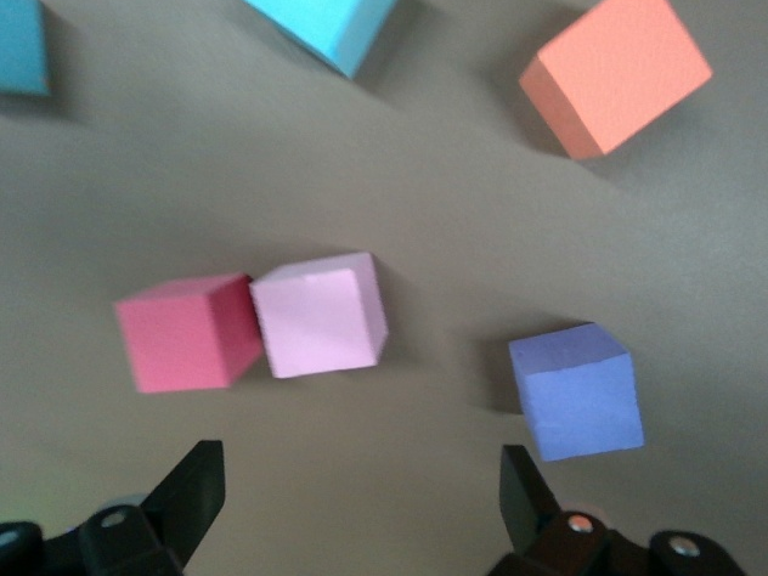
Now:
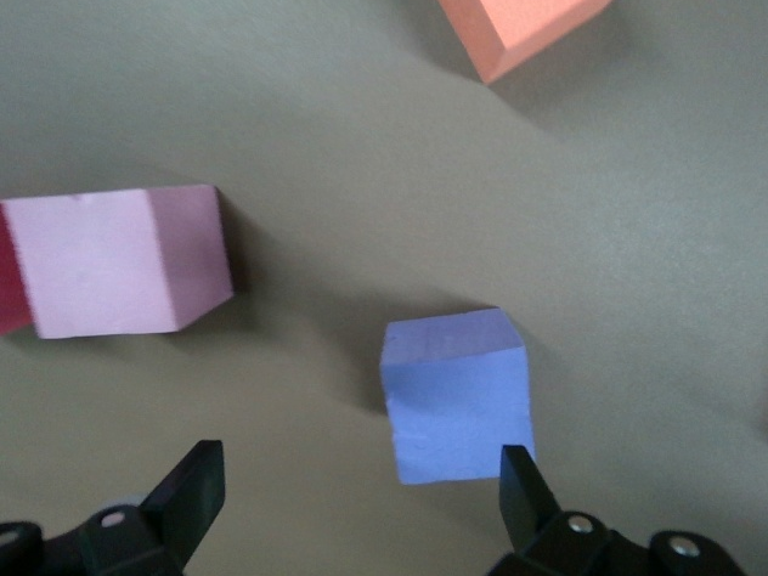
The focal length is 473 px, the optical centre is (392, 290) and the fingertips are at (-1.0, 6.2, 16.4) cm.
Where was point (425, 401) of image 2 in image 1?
[558, 398]
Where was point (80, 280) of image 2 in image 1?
[305, 335]
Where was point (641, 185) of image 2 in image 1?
[699, 220]
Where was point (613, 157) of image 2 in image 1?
[675, 202]
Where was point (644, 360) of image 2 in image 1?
[714, 353]
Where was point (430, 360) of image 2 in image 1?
[560, 368]
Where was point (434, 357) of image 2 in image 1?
[562, 366]
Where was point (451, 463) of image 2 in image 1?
[580, 443]
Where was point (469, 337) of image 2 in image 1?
[581, 348]
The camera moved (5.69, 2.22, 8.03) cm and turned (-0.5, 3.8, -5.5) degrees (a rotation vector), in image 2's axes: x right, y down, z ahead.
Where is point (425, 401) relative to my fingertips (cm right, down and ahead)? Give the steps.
In image 1: (558, 398)
Lens distortion: small
Without the rotation = (558, 398) rotated by (0.5, -3.8, 5.5) degrees = (513, 405)
Disparity in x = 513 − 425 = 88 px
Pixels from centre = 513 − 392 = 121 px
Depth = (focal length × move right − pixels from centre × move ahead) / disparity = (473 × 5.69 − 121 × 8.03) / 88 = (2691.37 − 971.63) / 88 = 1719.74 / 88 = 19.5 cm
Right of the camera = (x − centre x) × depth / focal length = (425 − 392) × 19.5 / 473 = 1.4 cm
Down from the camera = (y − centre y) × depth / focal length = (401 − 290) × 19.5 / 473 = 4.6 cm
From the fingertips = (right, down, depth) − fingertips = (1.4, 4.6, 19.5) − (-1.0, 6.2, 16.4) = (2.4, -1.6, 3.1) cm
Between the fingers? no
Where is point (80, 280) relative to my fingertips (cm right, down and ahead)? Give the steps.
In image 1: (305, 335)
Lens distortion: small
Without the rotation = (305, 335) rotated by (0.5, -3.8, 5.5) degrees = (268, 321)
Disparity in x = 268 − 80 = 188 px
Pixels from centre = 268 − 392 = -124 px
Depth = (focal length × move right − pixels from centre × move ahead) / disparity = (473 × 5.69 − (-124) × 8.03) / 188 = (2691.37 − (-995.72)) / 188 = 3687.09 / 188 = 19.6 cm
Right of the camera ≈ -13.1 cm
Down from the camera ≈ -0.4 cm
From the fingertips = (right, down, depth) − fingertips = (-13.1, -0.4, 19.6) − (-1.0, 6.2, 16.4) = (-12.1, -6.6, 3.2) cm
Between the fingers? no
